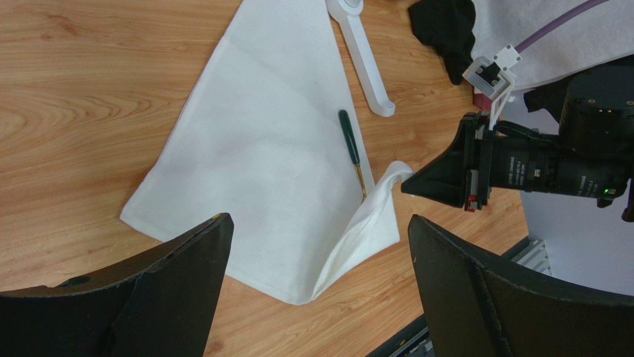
nearer the camera, the slim fork seen at (351, 152) or the spot at (234, 105): The spot at (234, 105)
the spot at (368, 252)/the spot at (188, 186) farther from lens: The spot at (368, 252)
measured depth of the spot at (317, 338): 417 mm
